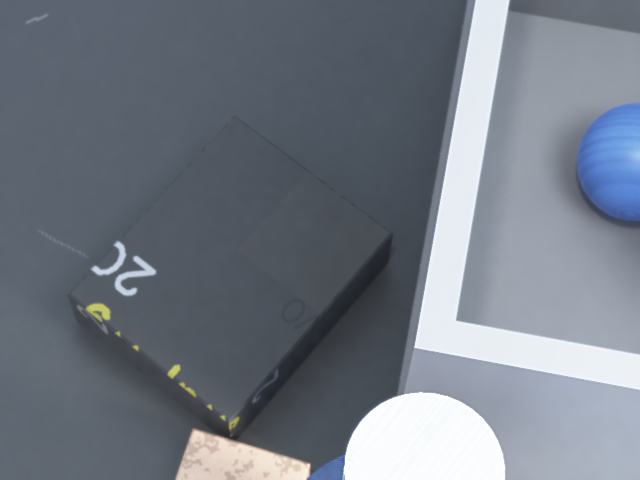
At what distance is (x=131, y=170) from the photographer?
0.59m

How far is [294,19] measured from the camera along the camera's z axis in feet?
2.01

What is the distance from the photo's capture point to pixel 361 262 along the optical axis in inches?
21.58

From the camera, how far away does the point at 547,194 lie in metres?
0.59

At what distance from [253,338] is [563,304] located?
0.11m

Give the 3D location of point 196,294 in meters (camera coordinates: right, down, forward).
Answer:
(-0.040, 0.018, 0.543)

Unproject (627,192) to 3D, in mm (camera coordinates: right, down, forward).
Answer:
(101, -16, 553)

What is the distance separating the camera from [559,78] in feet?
1.98

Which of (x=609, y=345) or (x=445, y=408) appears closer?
(x=445, y=408)

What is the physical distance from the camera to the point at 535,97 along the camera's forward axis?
0.60 meters

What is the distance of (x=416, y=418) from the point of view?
318 mm

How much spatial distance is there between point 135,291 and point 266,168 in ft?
0.20

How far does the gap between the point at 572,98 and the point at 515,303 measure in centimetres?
8.2

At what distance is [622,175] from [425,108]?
0.271 feet

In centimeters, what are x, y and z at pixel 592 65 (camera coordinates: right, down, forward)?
(9.8, -6.3, 60.5)

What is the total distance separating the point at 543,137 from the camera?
0.59 metres

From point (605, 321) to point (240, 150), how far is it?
0.446 feet

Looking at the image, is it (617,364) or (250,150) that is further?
(250,150)

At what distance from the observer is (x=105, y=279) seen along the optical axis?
544mm

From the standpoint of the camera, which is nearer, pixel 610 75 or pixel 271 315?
pixel 271 315

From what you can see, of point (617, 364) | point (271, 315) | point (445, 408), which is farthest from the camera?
point (271, 315)

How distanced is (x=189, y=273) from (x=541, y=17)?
167 millimetres

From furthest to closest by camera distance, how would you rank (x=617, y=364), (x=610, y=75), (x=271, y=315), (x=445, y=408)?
(x=610, y=75) → (x=271, y=315) → (x=617, y=364) → (x=445, y=408)
